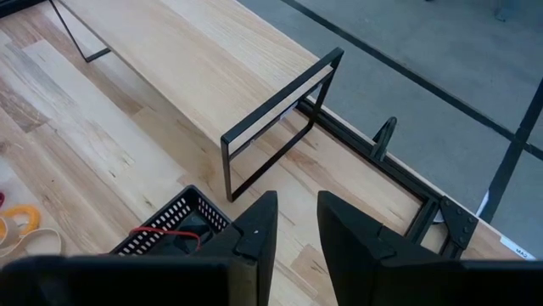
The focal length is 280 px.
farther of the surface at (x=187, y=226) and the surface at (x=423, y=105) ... surface at (x=423, y=105)
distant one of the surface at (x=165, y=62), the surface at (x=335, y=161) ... surface at (x=335, y=161)
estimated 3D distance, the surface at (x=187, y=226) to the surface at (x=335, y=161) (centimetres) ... 26.4
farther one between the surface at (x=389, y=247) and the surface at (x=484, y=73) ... surface at (x=484, y=73)
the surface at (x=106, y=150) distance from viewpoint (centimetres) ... 44.4
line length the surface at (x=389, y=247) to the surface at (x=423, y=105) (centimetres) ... 196.2
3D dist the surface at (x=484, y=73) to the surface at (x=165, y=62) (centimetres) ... 237.1
